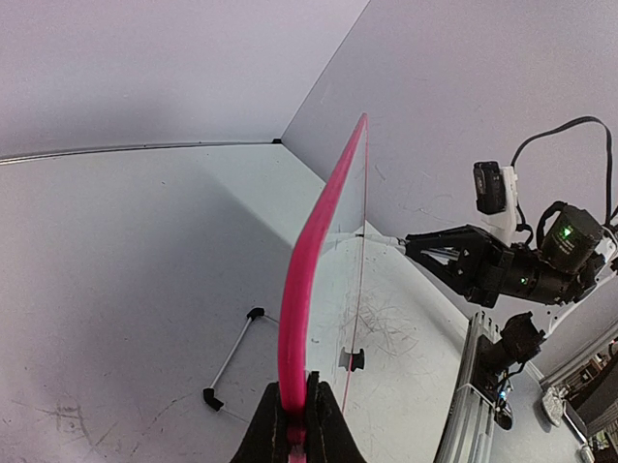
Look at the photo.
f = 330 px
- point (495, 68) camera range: 24.6 inches
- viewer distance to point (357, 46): 31.0 inches
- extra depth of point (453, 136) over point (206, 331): 14.2 inches
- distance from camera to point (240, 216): 22.3 inches
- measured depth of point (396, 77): 29.8 inches
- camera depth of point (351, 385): 16.3 inches
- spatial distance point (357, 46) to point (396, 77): 5.5 inches
